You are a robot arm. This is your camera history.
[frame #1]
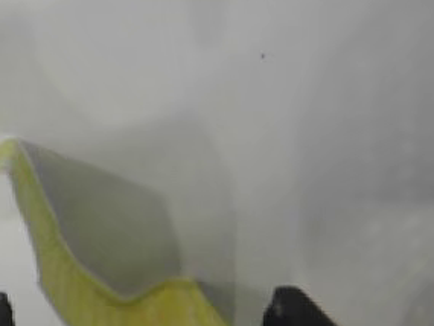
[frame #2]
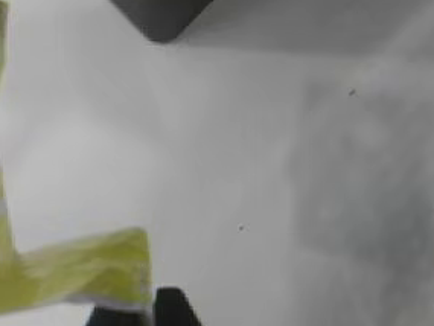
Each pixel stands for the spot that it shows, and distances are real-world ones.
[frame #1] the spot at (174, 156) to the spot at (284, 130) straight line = 0.026 m
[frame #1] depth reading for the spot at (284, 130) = 0.173 m
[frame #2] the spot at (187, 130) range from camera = 0.202 m
